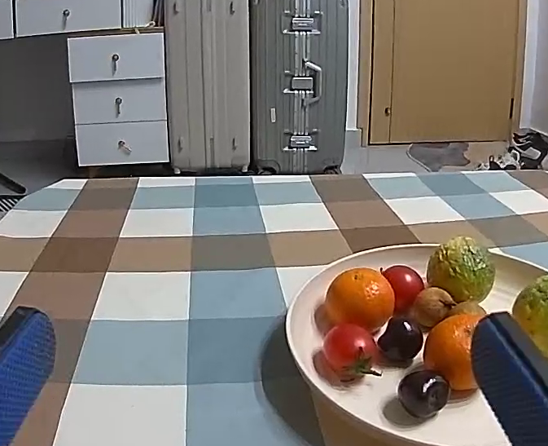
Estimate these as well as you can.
[request] What's the camera depth reading for the point at [304, 161]? A rough figure will do. Answer in a sentence.
[reply] The camera sees the point at [304, 161] at a depth of 72 inches.
[request] Need depth of the point at [107, 242] from the camera. A rough figure will do. Answer in a sentence.
[reply] The distance between the lens and the point at [107, 242] is 16 inches.
[request] Distance of the point at [138, 93] from the lens? A rough figure will do. Answer in a sentence.
[reply] The z-distance from the camera to the point at [138, 93] is 65 inches.
[request] More than 4 inches between the camera and the point at [119, 407]? Reply YES or NO.
[reply] YES
[request] The point at [182, 7] is how far from the camera? A rough figure will do. Answer in a sentence.
[reply] Measured from the camera, the point at [182, 7] is 61 inches away.
[request] closer to camera: the point at [72, 367] or the point at [438, 398]? Answer in a sentence.
[reply] From the camera's viewpoint, the closer of the point at [72, 367] and the point at [438, 398] is the point at [438, 398].
